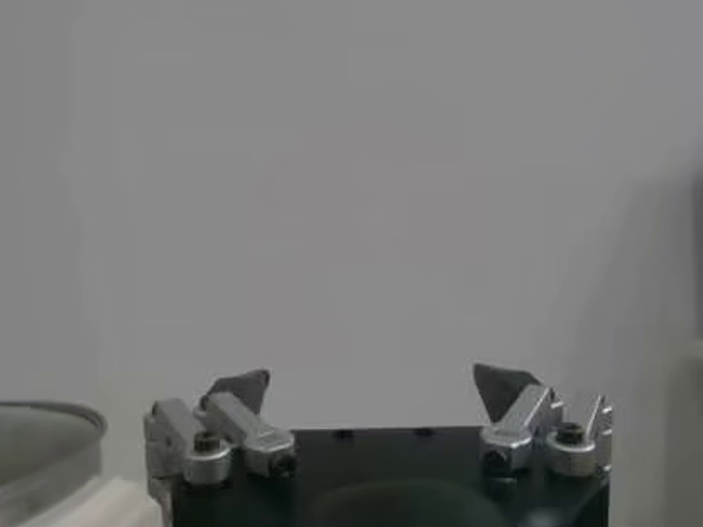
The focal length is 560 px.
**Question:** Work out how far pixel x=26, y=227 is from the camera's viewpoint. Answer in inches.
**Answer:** 25.1 inches.

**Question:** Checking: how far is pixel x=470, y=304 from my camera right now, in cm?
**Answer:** 64.8 centimeters.

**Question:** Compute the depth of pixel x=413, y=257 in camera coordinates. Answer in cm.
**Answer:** 64.6 centimeters.

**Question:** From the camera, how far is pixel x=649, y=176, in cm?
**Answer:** 66.0 centimeters.

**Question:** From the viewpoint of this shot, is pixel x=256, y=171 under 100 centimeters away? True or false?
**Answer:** True.

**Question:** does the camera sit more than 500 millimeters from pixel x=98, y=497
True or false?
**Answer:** False.

